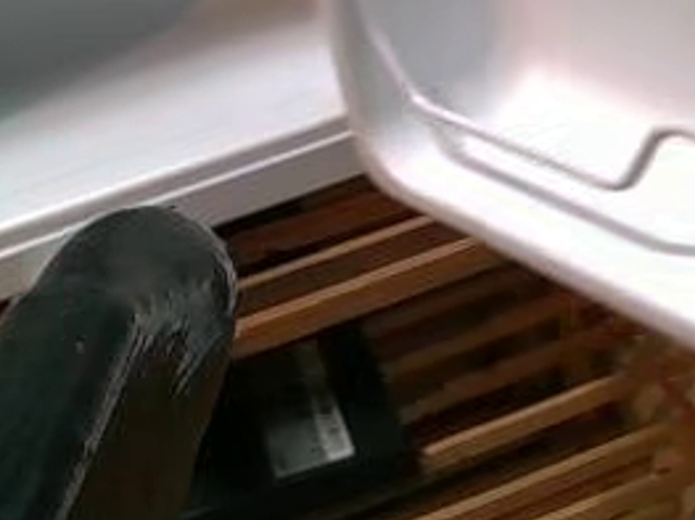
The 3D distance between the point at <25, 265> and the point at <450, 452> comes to 25.5 centimetres.
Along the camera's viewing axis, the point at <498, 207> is 32.8 centimetres out.
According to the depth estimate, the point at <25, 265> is 46.8 centimetres from the camera.
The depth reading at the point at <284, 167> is 47.0 centimetres.
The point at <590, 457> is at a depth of 57.9 centimetres.
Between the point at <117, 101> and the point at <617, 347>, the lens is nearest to the point at <117, 101>.
